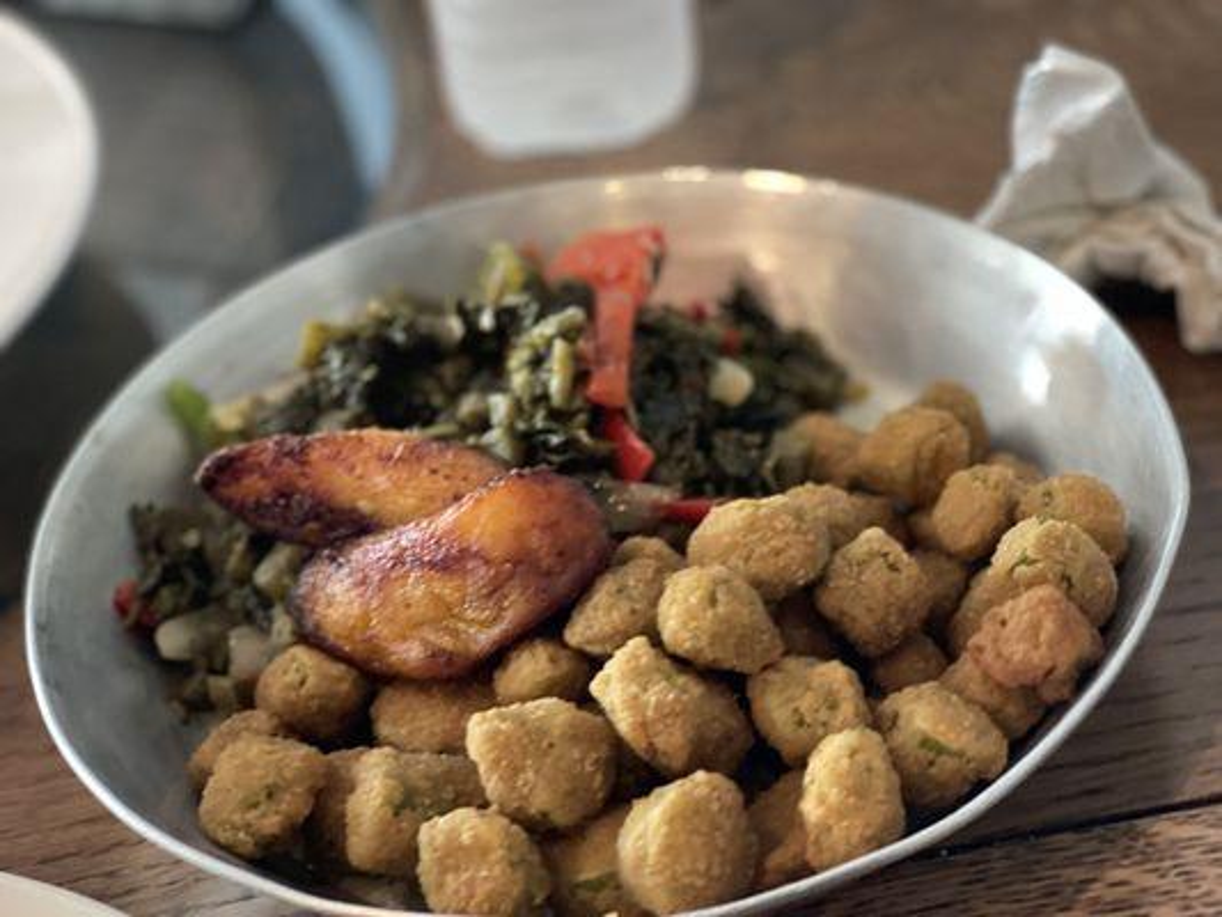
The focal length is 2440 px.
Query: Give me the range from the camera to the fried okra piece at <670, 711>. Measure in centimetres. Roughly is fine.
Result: Looks like 43 cm.
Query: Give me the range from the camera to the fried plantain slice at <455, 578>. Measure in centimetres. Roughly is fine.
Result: Looks like 46 cm.
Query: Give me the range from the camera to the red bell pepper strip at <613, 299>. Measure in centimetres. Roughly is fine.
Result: Looks like 55 cm.
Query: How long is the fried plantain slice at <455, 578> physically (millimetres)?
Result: That's around 60 mm.
